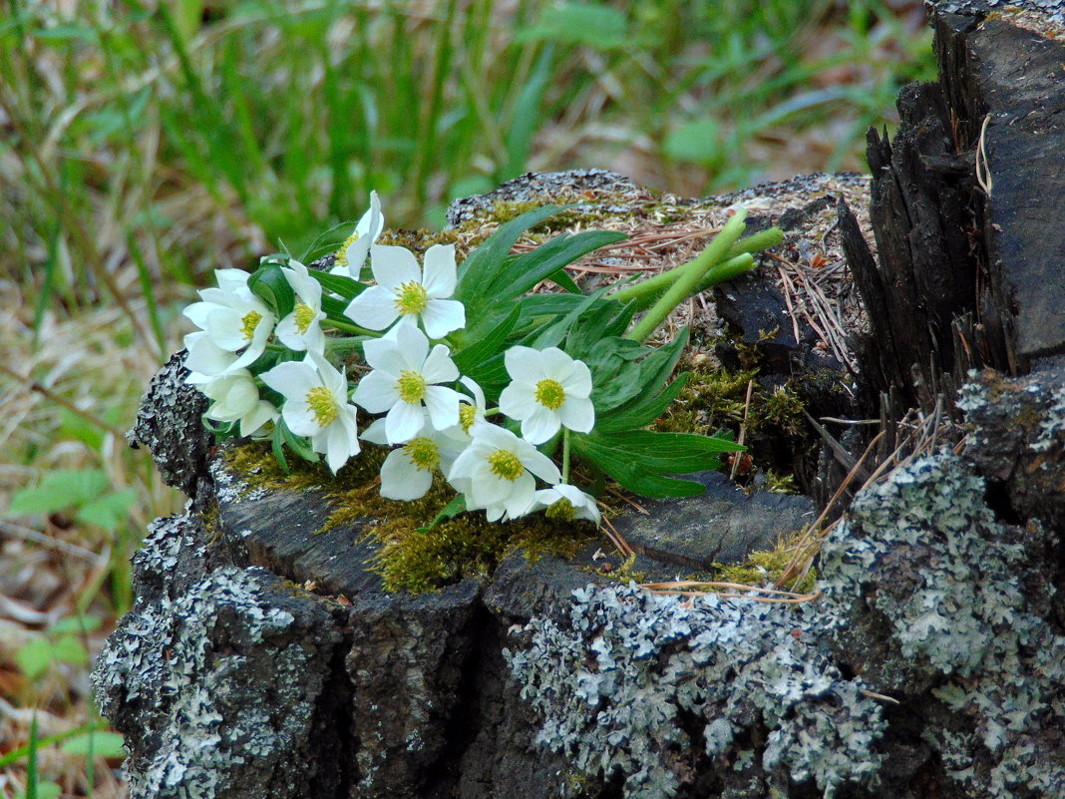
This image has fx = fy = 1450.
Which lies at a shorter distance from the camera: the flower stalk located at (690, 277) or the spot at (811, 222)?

flower stalk located at (690, 277)

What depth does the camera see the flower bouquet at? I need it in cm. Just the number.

53.4

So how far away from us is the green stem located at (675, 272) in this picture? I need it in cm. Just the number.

58.7

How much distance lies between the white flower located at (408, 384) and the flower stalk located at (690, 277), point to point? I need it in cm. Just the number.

13.3

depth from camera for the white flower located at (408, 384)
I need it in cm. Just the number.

51.1

